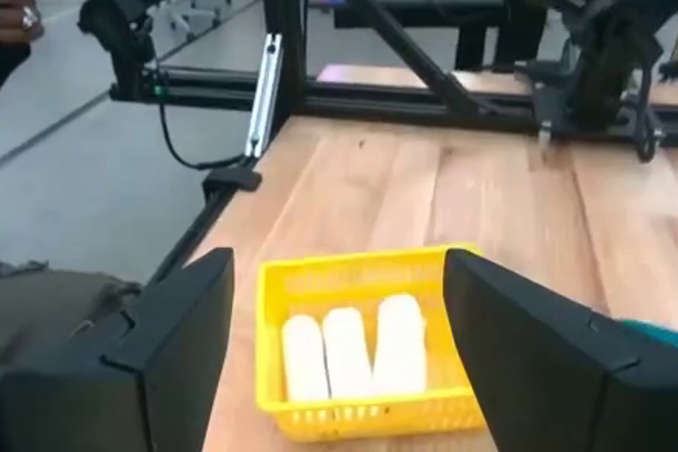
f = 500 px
[request] What horizontal-and-vertical displacement aligns the gripper with the yellow basket seen at column 274, row 305, in centimeters?
[reply] 2.9 cm left; 14.0 cm down
[request] What is the depth gap between the gripper fingertips and the yellow basket seen at column 274, row 305, along the approach direction only, in centimeters?
[reply] 19.3 cm
